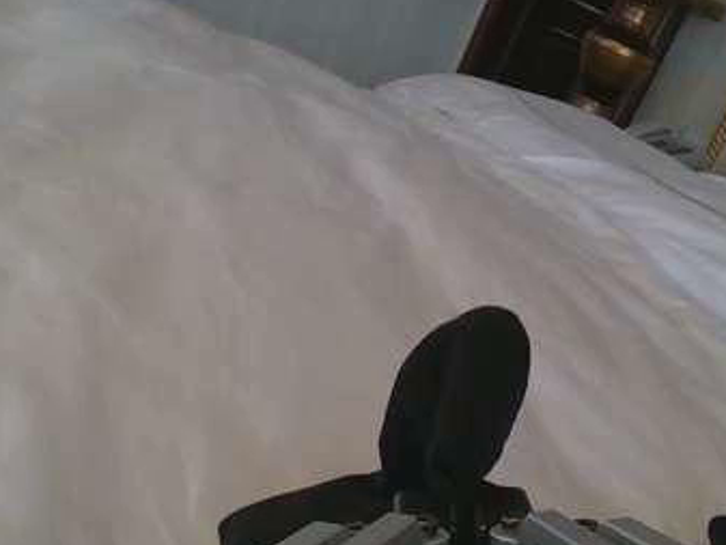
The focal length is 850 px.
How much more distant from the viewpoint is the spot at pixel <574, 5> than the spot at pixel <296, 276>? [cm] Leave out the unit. 292.0
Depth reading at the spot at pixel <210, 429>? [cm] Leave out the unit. 32.2
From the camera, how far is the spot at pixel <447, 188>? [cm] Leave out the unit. 79.5
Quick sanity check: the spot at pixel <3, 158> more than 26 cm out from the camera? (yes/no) yes
